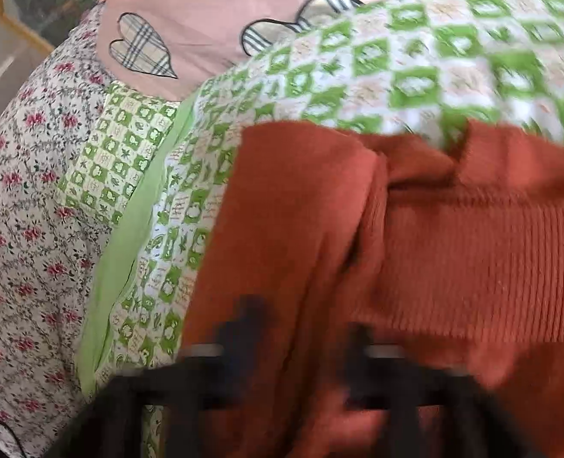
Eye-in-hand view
The spot at pixel (x=420, y=123) is how far from the camera? Answer in cm. Digits only.
=> 14.3
Please report the distance between the lens and the spot at pixel (x=395, y=374). Answer in cm. Digits only.
=> 6.3
What's the distance to the spot at pixel (x=326, y=294) from the camera position? Answer in cm. Digits only.
=> 11.7
What's the straight distance from the spot at pixel (x=178, y=54) over to the spot at pixel (x=455, y=224)? Answer in cm. Digits only.
=> 50.8
What is the distance between the camera and the spot at pixel (x=178, y=54)? Answer in cm. Digits only.
=> 38.4
Estimate, in the real 3D scene, the distance from the spot at pixel (x=420, y=123) to the spot at pixel (x=107, y=86). Answer in cm. Digits only.
=> 74.3
Please tell me the depth of the spot at pixel (x=107, y=86) as seen from the camera. Answer in cm. Digits only.
=> 51.7
